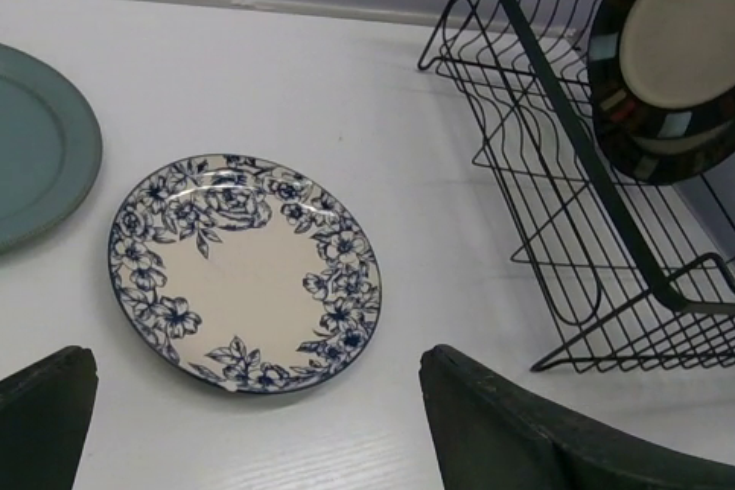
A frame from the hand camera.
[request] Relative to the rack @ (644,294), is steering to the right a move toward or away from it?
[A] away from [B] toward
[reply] [B]
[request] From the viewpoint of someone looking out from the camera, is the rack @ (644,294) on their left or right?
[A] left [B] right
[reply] [B]
